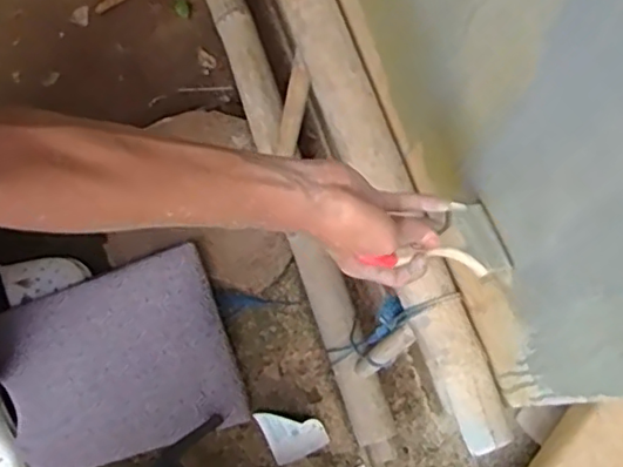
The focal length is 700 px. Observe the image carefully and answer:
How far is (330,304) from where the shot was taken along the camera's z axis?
1.155m

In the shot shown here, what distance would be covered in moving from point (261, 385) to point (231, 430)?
0.091 m

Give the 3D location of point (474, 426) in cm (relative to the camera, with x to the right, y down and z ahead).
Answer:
(17.9, 21.2, 76.7)

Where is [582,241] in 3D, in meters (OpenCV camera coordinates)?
(0.195, 0.006, 0.503)

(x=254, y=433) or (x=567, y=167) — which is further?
(x=254, y=433)

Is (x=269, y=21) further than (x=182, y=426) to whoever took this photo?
Yes

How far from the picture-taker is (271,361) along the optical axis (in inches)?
49.28

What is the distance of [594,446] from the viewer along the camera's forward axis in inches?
39.77

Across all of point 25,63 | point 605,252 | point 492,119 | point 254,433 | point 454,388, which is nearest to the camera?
point 605,252

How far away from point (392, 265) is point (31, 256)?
2.798ft

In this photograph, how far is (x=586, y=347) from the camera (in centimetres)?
55.2

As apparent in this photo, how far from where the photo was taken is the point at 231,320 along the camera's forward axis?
4.083 feet

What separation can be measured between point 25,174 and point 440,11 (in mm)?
373

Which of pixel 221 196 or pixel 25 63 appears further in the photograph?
pixel 25 63

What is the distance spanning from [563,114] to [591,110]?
3.4 centimetres

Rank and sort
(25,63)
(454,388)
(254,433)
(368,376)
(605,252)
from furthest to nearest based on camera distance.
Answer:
(25,63)
(254,433)
(368,376)
(454,388)
(605,252)

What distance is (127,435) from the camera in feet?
3.846

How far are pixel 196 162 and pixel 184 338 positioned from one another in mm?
727

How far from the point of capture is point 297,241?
46.24 inches

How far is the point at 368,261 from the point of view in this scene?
562 mm

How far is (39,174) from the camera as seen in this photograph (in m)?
0.431

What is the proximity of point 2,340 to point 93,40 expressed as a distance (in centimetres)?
61.7

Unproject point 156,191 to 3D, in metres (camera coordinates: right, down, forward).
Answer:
(-0.103, -0.028, 0.469)
